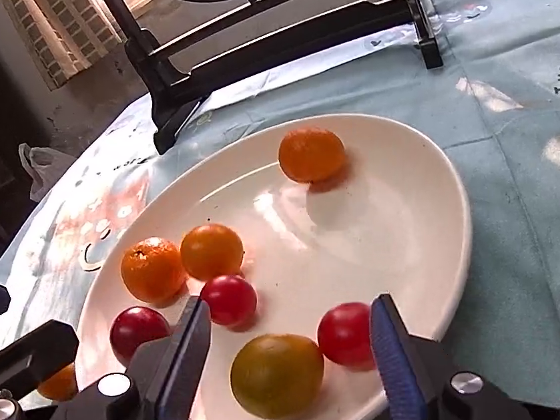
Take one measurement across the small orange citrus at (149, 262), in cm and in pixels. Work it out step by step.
True size ≈ 4.3 cm
Endpoints: (143, 240), (162, 302)
Size in pixels = √((162 − 143)² + (302 − 240)²) = 65 px
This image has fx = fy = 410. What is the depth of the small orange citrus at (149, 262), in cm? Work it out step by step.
Depth = focal length × true size ÷ size in pixels = 410 × 4.3 ÷ 65 = 27.1 cm
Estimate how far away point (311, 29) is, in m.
0.443
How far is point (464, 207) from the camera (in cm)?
17.8
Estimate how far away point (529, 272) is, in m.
0.167
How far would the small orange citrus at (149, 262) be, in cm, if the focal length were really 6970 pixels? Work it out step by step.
Depth = focal length × true size ÷ size in pixels = 6970 × 4.3 ÷ 65 = 461.1 cm
